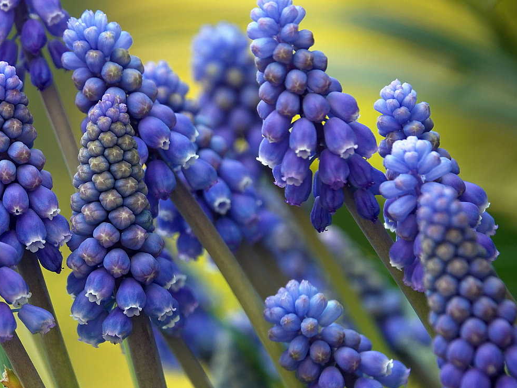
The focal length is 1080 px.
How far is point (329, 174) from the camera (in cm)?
19.9
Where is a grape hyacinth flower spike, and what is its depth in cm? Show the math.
Location: (114, 233)
Edges: (104, 97), (121, 339)
Size in pixels = √((121 - 104)² + (339 - 97)²) = 243 px
True size ≈ 4.4 cm
Distance from the camera = focal length × true size / size in pixels = 1080 × 4.4 / 243 = 19.6 cm
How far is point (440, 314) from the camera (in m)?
0.175
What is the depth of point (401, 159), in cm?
18.6
